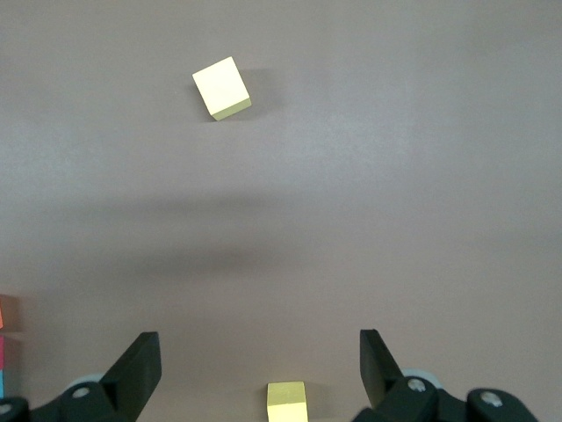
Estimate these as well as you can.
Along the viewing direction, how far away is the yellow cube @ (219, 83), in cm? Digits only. 46.9
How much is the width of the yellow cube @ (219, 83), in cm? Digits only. 6.0
